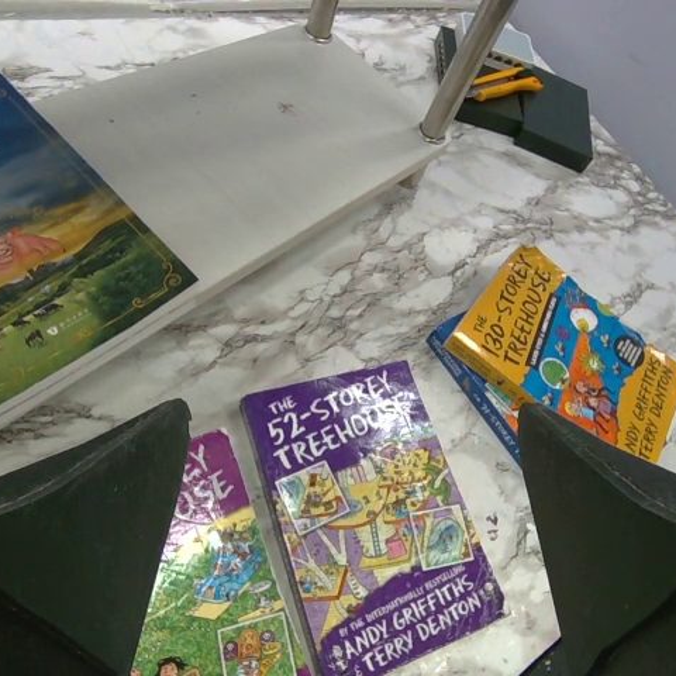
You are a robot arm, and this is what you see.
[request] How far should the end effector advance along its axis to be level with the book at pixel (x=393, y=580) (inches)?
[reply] 1.2 inches
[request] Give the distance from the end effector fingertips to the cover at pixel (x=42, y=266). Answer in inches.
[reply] 10.2 inches
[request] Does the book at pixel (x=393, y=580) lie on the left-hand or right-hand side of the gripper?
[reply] right
